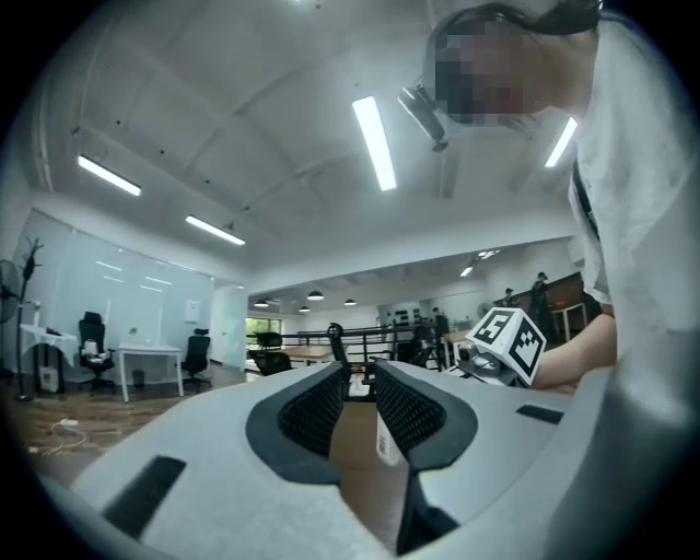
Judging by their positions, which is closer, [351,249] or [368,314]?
[351,249]

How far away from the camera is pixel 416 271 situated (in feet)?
15.838

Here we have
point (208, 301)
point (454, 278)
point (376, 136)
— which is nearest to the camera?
point (376, 136)

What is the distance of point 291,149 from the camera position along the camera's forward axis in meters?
2.102

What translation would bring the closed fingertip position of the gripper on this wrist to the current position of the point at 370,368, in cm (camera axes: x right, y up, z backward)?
(15.1, -98.2, -166.2)

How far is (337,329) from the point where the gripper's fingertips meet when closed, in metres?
1.491

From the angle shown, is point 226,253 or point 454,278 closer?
point 226,253

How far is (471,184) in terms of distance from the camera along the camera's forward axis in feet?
8.635

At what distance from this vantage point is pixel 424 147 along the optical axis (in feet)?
6.876

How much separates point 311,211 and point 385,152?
8.085ft

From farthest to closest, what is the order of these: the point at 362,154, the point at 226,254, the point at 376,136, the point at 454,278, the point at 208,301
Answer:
1. the point at 454,278
2. the point at 226,254
3. the point at 208,301
4. the point at 362,154
5. the point at 376,136

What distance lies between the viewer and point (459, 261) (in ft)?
14.961

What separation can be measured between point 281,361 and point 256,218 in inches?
133.54

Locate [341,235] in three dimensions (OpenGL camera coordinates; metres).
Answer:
(-0.306, 0.908, -3.378)

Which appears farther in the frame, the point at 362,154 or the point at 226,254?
the point at 226,254

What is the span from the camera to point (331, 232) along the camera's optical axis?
11.424 feet

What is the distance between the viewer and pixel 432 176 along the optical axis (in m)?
2.668

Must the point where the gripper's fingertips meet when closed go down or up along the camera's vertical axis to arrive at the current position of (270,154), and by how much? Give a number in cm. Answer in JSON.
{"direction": "up", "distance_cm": 202.5}

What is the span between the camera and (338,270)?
319.8 centimetres

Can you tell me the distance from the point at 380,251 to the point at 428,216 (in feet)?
3.783

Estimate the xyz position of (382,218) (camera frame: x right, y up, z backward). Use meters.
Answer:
(0.517, 1.220, -3.170)

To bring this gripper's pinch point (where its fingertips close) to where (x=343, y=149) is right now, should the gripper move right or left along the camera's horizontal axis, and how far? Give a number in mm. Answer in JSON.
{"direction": "left", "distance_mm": 206}

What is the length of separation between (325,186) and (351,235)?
43.47 inches

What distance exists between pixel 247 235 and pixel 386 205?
3542 millimetres

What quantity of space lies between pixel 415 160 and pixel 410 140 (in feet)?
1.295

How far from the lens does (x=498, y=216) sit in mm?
2431

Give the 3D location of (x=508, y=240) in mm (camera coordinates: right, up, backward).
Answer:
(2708, 697, -2292)
